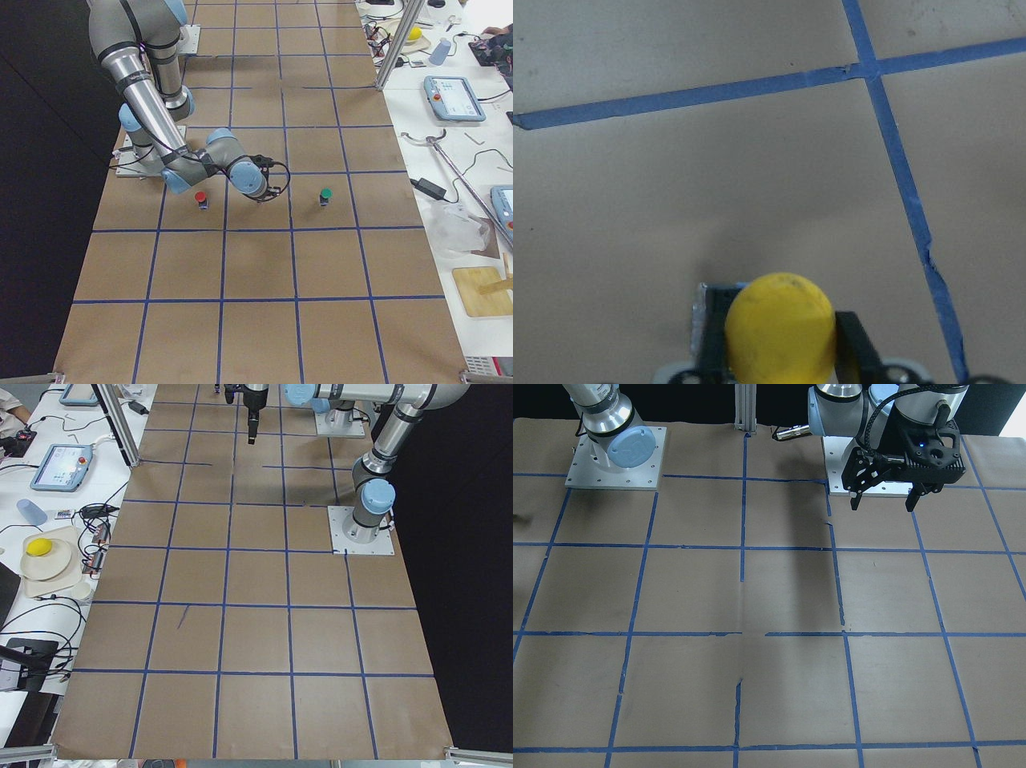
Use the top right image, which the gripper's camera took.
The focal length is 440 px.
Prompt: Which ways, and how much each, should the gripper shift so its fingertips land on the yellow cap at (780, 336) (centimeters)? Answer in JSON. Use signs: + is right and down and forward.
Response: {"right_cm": -0.2, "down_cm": -1.2, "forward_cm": -1.8}

